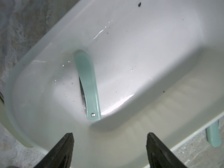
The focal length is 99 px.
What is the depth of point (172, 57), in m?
0.151
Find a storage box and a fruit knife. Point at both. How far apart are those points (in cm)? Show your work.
Storage box: at (152, 113), depth ≈ 16.8 cm
Fruit knife: at (88, 84), depth ≈ 12.9 cm
Offset across the image ≈ 11.2 cm
Depth offset = 16.8 - 12.9 = 3.9 cm
Distance = √(offset across the image² + depth offset²) = √(11.2² + 3.9²) = 11.9 cm
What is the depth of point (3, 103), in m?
0.139
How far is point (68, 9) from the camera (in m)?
0.120
